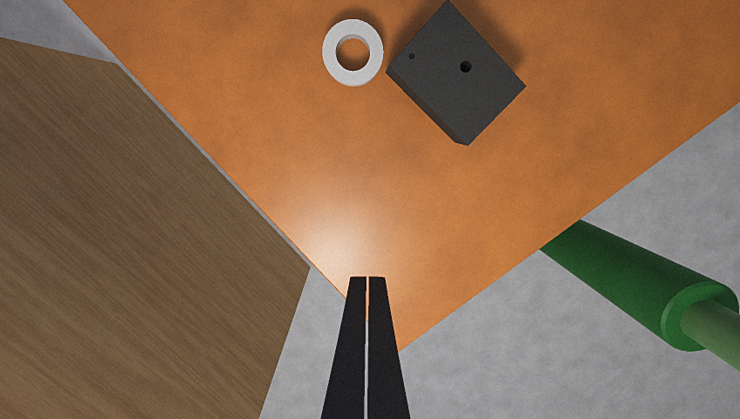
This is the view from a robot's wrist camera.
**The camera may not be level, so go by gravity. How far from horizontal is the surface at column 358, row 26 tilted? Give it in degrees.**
~0°

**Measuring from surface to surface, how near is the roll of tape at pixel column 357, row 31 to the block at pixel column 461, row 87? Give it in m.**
~0.006 m

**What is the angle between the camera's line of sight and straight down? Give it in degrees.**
~14°

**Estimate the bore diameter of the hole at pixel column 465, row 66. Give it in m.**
~0.010 m

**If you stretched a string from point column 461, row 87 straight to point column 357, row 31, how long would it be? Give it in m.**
~0.108 m

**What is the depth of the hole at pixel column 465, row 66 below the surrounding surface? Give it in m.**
~0.018 m

